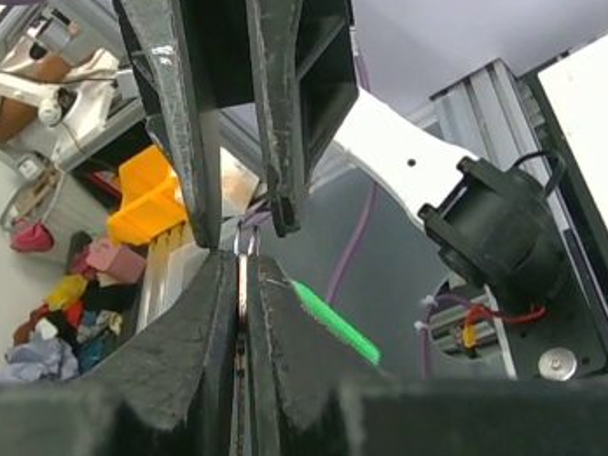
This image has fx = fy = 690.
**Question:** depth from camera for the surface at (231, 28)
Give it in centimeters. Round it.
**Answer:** Around 20 cm

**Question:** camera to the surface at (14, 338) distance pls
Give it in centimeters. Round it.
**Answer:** Around 254 cm

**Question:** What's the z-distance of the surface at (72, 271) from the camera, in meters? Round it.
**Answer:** Around 2.73 m

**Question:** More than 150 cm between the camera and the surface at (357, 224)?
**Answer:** Nope

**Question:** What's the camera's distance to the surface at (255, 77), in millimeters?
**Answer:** Around 157 mm

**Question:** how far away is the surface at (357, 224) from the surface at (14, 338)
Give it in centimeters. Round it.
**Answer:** Around 212 cm

